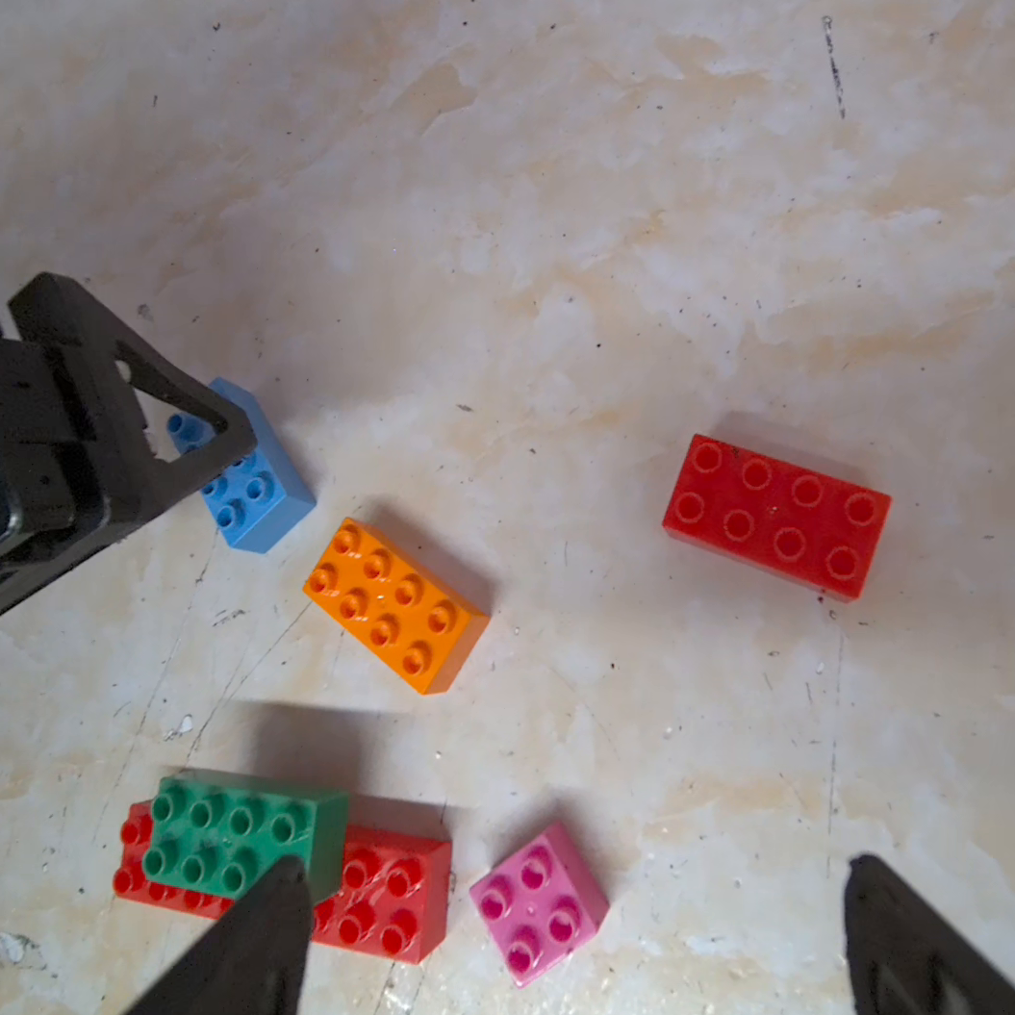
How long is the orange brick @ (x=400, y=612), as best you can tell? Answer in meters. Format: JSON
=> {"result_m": 0.069}
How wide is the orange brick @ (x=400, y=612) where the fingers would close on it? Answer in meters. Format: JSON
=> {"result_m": 0.032}
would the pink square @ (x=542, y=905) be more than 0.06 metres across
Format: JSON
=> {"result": false}
